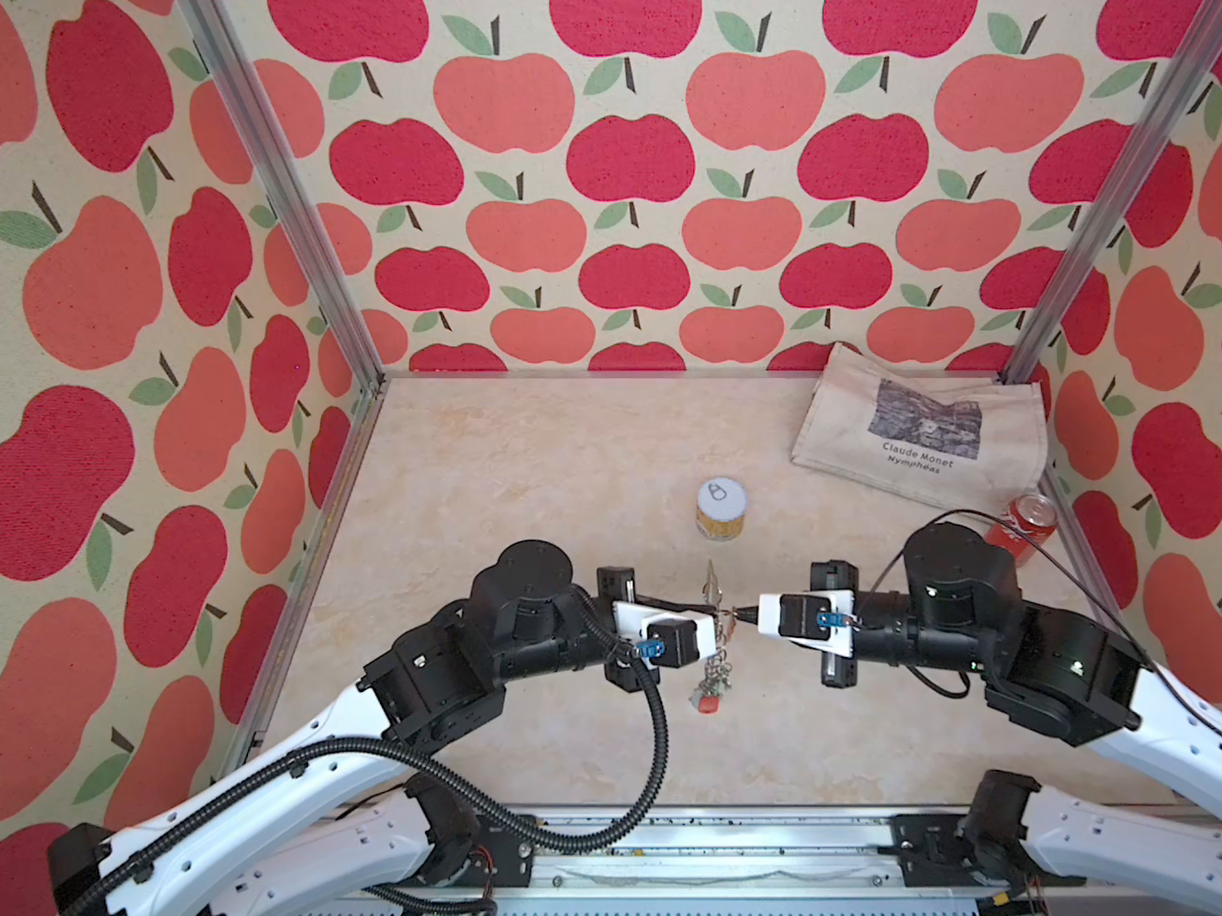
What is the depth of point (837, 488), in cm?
108.0
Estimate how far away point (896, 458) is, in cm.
103.8
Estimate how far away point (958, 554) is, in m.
0.47
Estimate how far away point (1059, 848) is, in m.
0.60
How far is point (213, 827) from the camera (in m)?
0.43
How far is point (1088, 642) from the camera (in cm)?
47.1
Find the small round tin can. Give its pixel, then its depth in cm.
(722, 505), 99.4 cm
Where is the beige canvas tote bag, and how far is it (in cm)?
(964, 446), 102.1 cm
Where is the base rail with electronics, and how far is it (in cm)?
(532, 885), 74.9 cm
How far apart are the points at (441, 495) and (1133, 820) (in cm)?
93.7
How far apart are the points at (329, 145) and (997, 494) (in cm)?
111.1
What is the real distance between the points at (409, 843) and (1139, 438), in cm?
104.2
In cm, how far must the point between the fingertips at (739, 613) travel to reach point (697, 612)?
9.8
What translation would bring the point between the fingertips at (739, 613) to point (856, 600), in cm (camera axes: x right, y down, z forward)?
8.7, -2.8, -6.6
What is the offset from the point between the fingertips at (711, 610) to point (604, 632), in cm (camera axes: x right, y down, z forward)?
-9.4, -0.1, -7.3
